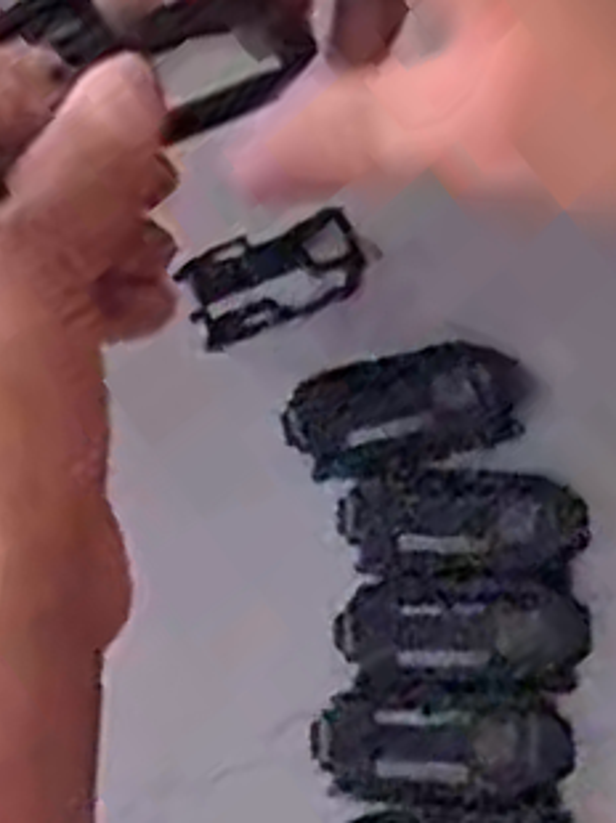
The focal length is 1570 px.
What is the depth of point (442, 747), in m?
0.309
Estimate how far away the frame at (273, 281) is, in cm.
34.4
